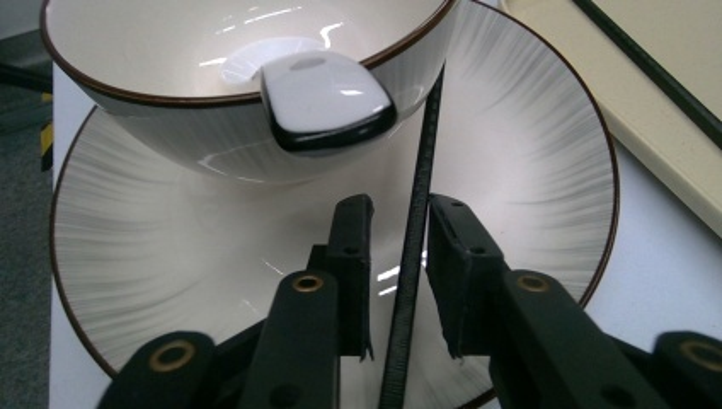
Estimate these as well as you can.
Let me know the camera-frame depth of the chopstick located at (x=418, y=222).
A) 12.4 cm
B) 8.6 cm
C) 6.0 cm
B
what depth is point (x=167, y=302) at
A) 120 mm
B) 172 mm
A
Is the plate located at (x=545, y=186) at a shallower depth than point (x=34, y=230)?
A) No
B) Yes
B
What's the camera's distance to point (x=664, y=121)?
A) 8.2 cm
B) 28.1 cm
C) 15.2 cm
C
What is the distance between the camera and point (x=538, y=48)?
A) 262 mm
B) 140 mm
B
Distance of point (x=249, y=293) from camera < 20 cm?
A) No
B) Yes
B
